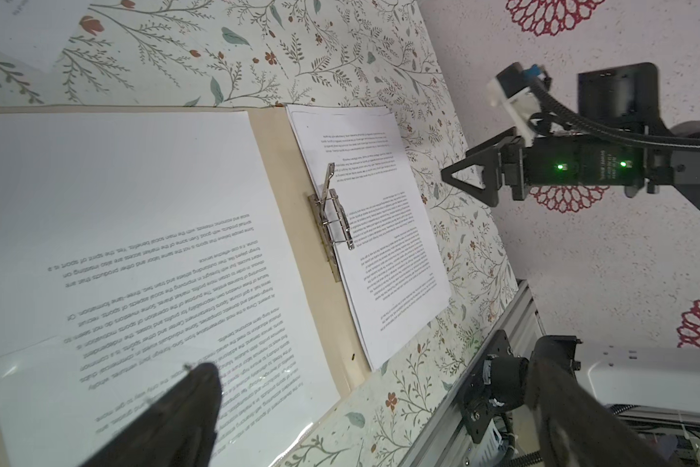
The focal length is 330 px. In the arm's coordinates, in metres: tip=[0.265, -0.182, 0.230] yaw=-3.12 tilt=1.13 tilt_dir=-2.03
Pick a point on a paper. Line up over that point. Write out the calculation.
Paper: at (123, 254)
Where the gripper would land: (156, 375)
Error right in the image ≈ -0.041 m
Error up in the image ≈ 0.075 m
Image right, in the arm's axes = (cos(yaw), sin(yaw)) = (cos(-3.12), sin(-3.12)) = (-1.000, -0.022)
Image up, in the arm's axes = (-sin(yaw), cos(yaw)) = (0.022, -1.000)
Move = error right · image right + error up · image up = -0.041 · (-1.000, -0.022) + 0.075 · (0.022, -1.000) = (0.043, -0.074) m
Target = tip + move = (0.265, -0.182) + (0.043, -0.074) = (0.308, -0.256) m
Distance to move = √(0.043² + (-0.074)²) = 0.086 m
Lined up to begin with (within 0.02 m)? 0.086 ≥ 0.02, so no
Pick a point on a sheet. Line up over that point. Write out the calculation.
Sheet: at (393, 271)
Where the gripper would land: (156, 375)
Error right in the image ≈ 0.256 m
Error up in the image ≈ 0.114 m
Image right, in the arm's axes = (cos(yaw), sin(yaw)) = (cos(-3.12), sin(-3.12)) = (-1.000, -0.022)
Image up, in the arm's axes = (-sin(yaw), cos(yaw)) = (0.022, -1.000)
Move = error right · image right + error up · image up = 0.256 · (-1.000, -0.022) + 0.114 · (0.022, -1.000) = (-0.253, -0.120) m
Target = tip + move = (0.265, -0.182) + (-0.253, -0.120) = (0.012, -0.302) m
Distance to move = √((-0.253)² + (-0.120)²) = 0.280 m
Lined up to begin with (within 0.02 m)? 0.280 ≥ 0.02, so no
